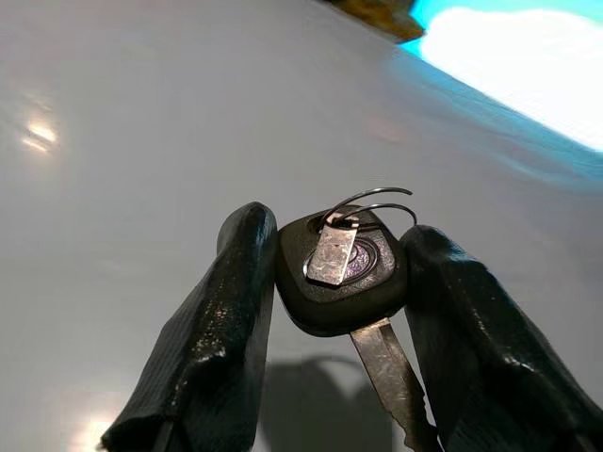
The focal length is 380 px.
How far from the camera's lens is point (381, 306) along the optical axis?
0.09 metres

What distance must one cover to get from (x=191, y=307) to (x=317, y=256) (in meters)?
0.04

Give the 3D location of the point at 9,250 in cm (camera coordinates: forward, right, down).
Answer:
(12.4, -9.6, 1.0)

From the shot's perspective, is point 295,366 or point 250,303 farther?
point 295,366

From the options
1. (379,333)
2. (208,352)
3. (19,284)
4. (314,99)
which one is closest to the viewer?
(208,352)

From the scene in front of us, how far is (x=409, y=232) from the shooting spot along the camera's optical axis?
3.86 inches

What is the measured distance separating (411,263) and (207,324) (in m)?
0.05

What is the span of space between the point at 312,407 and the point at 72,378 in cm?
7.1

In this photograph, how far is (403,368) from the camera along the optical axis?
84mm

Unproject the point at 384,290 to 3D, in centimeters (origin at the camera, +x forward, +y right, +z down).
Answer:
(8.8, 2.0, 1.6)

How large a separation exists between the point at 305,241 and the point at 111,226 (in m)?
0.09

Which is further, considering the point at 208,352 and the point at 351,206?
the point at 351,206

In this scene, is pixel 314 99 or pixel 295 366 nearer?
pixel 295 366

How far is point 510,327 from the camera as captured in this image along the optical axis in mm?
63

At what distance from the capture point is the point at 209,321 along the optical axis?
0.205 ft

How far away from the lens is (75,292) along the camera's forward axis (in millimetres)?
121

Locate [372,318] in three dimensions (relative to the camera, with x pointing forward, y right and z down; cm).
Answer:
(8.9, 1.7, 2.3)

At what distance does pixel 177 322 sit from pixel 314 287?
35 millimetres

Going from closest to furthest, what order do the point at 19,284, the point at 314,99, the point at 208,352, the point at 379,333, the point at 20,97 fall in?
the point at 208,352, the point at 379,333, the point at 19,284, the point at 20,97, the point at 314,99

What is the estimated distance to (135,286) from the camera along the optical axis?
0.427 feet

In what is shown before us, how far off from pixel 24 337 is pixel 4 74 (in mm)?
153

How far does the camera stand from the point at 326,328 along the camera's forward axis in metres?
0.09

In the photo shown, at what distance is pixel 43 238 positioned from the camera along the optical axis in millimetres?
131
